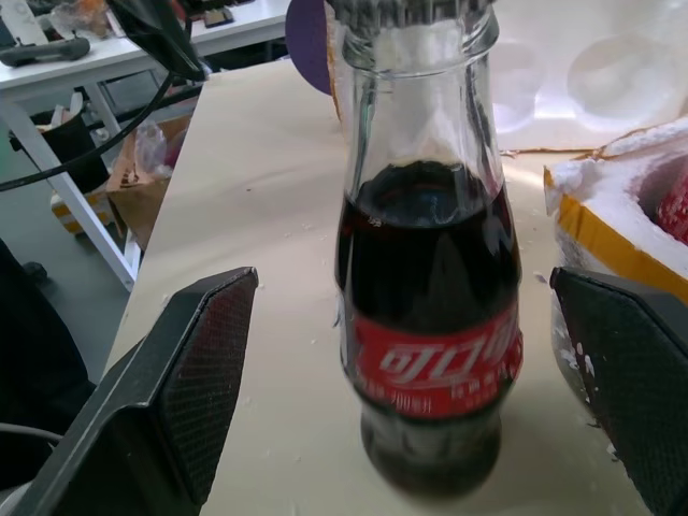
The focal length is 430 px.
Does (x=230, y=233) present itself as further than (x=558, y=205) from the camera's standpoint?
Yes

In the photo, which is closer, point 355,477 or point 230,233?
point 355,477

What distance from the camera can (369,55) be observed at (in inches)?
3.52

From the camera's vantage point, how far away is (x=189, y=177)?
0.404m

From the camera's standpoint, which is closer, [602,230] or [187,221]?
[602,230]

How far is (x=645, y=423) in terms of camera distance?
6.8 centimetres

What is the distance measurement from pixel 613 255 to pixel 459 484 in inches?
4.09

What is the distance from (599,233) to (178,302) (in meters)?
0.122

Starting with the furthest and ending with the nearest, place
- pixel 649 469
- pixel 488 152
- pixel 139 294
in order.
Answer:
pixel 139 294 → pixel 488 152 → pixel 649 469

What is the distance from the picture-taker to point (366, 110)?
9.9 centimetres

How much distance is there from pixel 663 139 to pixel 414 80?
12.1 centimetres

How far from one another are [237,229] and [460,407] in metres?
0.239

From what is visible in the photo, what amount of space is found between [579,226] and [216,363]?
0.397 ft

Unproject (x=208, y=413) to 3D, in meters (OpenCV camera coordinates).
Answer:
(-0.022, 0.026, 0.070)

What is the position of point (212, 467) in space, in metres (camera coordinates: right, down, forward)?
(-0.021, 0.036, 0.072)

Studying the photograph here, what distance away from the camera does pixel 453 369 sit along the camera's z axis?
0.380ft

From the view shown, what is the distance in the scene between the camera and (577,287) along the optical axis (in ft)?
0.297

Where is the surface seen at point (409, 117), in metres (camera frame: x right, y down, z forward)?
(0.016, -0.031, 0.095)

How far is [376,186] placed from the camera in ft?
0.346

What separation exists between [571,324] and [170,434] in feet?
0.273

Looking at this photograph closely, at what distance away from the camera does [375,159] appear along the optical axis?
0.104 meters

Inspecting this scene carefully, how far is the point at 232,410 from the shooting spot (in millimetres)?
82

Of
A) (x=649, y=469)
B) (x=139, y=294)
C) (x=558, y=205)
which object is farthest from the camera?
(x=139, y=294)
